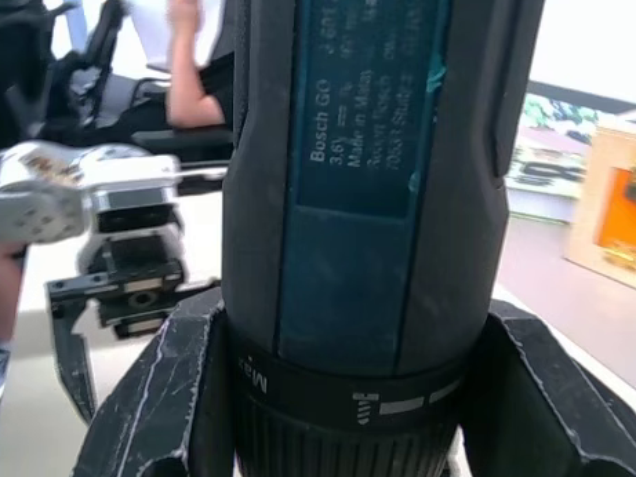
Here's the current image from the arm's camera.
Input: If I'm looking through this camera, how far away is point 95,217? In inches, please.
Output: 11.4in.
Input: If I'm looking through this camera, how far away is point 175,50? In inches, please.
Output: 52.0in.
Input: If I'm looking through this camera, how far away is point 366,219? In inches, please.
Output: 2.4in.
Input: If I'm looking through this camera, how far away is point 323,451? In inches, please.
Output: 2.9in.
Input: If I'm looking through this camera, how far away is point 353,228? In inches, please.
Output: 2.4in.
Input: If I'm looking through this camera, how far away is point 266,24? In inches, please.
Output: 2.3in.
